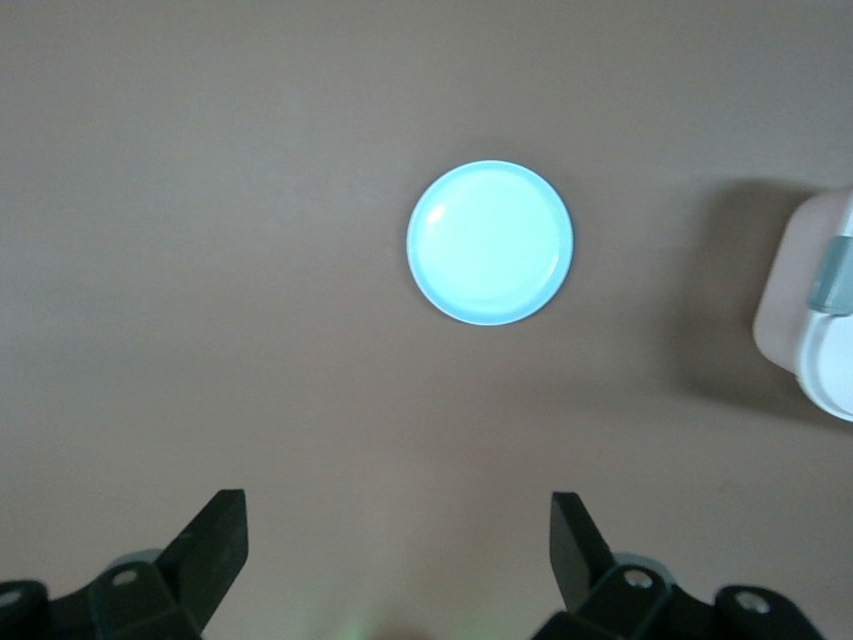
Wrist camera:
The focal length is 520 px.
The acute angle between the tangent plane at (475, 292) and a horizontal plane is 0 degrees.
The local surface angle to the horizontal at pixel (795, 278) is 83 degrees.
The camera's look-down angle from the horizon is 80 degrees.
